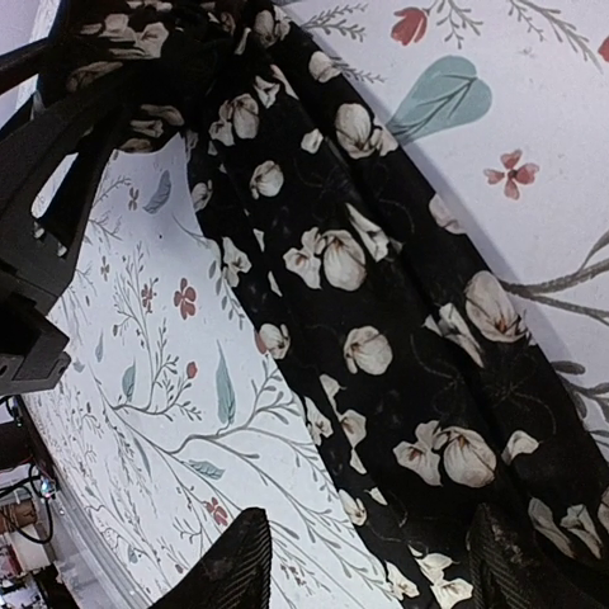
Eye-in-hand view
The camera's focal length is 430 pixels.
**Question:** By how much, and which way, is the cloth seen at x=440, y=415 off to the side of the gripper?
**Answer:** right: 1.6 centimetres

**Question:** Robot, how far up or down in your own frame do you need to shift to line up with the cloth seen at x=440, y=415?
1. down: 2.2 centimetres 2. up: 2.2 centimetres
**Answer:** 2.

